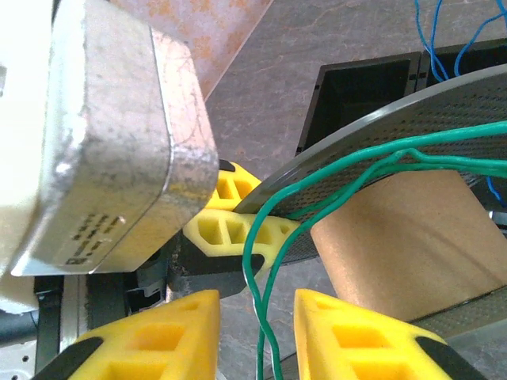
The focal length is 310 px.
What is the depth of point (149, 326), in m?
0.071
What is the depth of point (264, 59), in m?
0.597
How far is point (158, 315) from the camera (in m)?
0.074
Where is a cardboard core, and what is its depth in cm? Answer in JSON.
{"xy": [413, 248], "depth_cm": 13.3}
